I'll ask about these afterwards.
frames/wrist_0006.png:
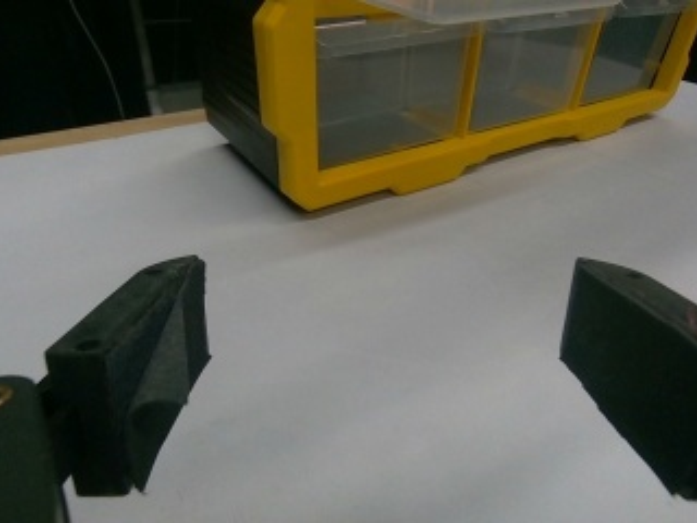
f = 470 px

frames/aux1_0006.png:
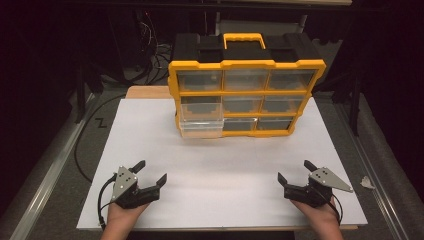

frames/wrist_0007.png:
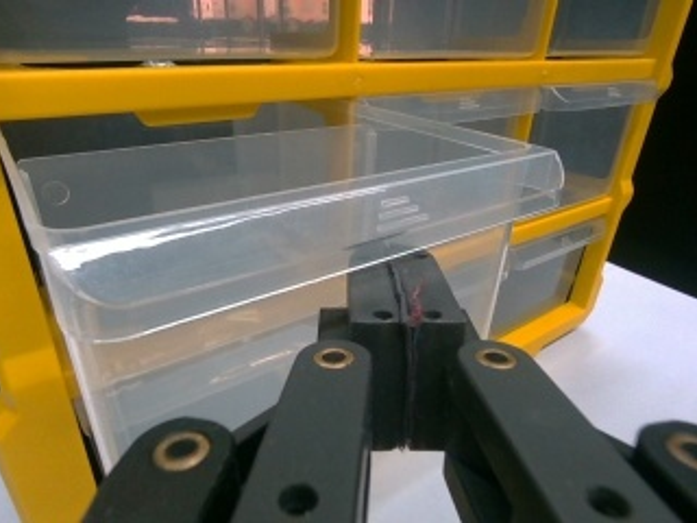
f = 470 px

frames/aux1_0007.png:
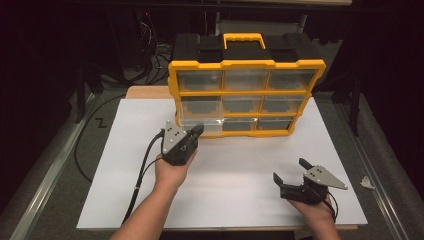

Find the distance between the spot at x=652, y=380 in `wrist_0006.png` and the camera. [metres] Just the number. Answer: 0.075
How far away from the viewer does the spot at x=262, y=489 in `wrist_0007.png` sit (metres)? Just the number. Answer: 0.050
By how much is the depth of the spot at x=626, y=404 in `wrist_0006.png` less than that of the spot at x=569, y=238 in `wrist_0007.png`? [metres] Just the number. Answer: 0.248
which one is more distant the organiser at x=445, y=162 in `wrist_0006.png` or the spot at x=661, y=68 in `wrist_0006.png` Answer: spot at x=661, y=68 in `wrist_0006.png`
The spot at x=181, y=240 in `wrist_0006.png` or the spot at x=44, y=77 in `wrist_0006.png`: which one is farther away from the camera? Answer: spot at x=44, y=77 in `wrist_0006.png`
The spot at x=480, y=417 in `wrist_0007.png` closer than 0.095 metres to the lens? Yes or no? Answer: yes
